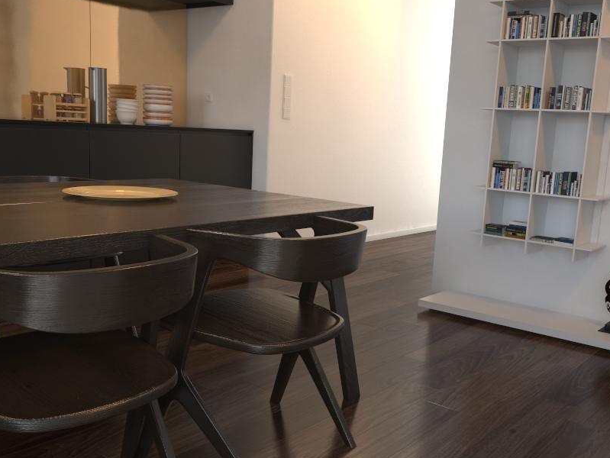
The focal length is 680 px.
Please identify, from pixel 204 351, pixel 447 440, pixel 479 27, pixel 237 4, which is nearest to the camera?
pixel 447 440

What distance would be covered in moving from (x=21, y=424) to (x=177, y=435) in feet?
2.86

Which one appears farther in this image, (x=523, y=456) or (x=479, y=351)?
(x=479, y=351)

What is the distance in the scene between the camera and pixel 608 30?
120 inches

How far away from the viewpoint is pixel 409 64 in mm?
5878

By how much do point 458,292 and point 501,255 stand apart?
33 centimetres

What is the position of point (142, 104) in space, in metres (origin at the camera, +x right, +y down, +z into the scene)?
(-1.14, -0.87, 4.85)

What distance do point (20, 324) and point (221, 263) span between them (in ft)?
11.2

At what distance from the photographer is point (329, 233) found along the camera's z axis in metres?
2.01

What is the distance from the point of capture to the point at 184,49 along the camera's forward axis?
5074mm

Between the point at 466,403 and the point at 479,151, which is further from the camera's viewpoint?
the point at 479,151

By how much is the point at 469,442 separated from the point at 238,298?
0.84 m

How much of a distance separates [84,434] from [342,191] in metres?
3.61

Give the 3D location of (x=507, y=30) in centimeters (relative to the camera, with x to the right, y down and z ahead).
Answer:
(99, -97, 330)

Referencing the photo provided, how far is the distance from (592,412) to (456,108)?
6.36 feet

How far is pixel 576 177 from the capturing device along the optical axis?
3.22 metres

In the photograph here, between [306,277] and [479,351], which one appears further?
[479,351]

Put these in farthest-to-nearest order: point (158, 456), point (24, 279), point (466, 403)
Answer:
point (466, 403)
point (158, 456)
point (24, 279)

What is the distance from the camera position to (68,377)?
4.64ft

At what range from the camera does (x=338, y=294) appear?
90.1 inches

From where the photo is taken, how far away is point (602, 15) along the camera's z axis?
9.78 ft

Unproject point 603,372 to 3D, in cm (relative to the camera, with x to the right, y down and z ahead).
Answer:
(124, 59, 272)

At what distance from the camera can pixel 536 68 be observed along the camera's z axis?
3418mm
